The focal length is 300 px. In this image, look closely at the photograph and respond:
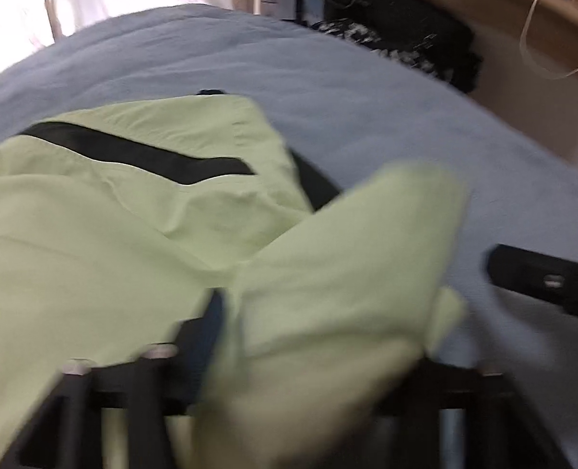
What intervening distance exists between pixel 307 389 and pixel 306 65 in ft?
1.430

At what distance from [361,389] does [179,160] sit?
198 millimetres

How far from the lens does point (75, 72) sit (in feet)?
1.267

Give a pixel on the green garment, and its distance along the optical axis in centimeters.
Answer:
(100, 248), 16.3 centimeters

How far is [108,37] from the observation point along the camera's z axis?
52.3cm

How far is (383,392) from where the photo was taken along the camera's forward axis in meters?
0.074

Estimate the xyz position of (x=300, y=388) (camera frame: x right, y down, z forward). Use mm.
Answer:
(4, 47, 81)

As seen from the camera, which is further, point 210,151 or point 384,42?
point 384,42

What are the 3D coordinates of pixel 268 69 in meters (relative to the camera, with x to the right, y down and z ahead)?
(-0.029, -0.236, 0.375)

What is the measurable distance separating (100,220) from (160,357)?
0.468 feet

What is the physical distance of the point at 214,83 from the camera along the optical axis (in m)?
0.340

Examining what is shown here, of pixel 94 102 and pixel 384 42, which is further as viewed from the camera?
pixel 384 42

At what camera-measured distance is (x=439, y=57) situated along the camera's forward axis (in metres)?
0.802

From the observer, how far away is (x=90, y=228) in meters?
0.168

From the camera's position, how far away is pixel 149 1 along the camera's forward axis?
2.959ft

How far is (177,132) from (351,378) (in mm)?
231

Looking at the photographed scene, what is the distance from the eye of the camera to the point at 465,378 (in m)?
0.063

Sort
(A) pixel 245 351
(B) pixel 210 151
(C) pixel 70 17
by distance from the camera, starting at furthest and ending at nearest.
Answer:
(C) pixel 70 17 → (B) pixel 210 151 → (A) pixel 245 351
